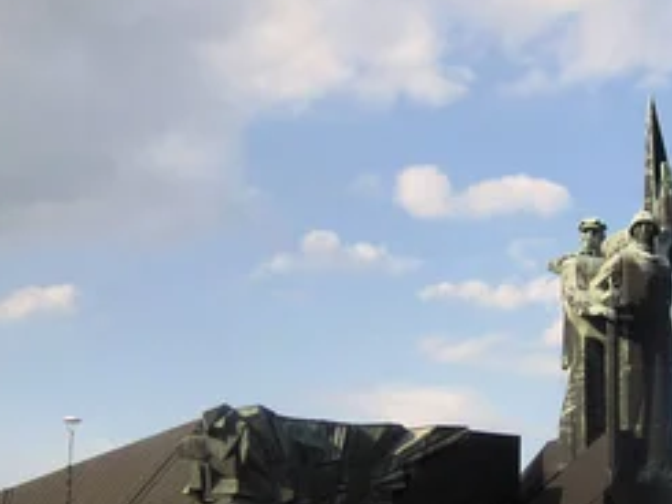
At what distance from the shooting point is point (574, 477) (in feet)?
118

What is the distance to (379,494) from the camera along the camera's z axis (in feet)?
118

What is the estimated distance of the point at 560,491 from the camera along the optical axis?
36194mm

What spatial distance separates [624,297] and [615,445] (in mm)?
4779

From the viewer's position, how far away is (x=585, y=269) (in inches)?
1548

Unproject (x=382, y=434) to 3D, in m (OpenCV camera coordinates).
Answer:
(1.44, 5.64, 36.77)

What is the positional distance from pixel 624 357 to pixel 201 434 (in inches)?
514

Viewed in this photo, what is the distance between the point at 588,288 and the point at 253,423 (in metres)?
11.8

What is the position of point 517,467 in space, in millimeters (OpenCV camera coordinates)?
(5791, 6884, 37633)

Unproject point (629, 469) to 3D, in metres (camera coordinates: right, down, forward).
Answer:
(8.78, 6.50, 34.87)

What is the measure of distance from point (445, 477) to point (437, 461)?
582 millimetres

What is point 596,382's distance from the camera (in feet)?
123

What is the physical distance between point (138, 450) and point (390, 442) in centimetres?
898

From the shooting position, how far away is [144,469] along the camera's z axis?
3892 cm

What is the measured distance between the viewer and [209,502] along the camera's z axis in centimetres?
3470

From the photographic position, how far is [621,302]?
3676 centimetres

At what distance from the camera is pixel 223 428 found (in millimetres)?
34958

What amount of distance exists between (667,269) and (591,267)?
2768 millimetres
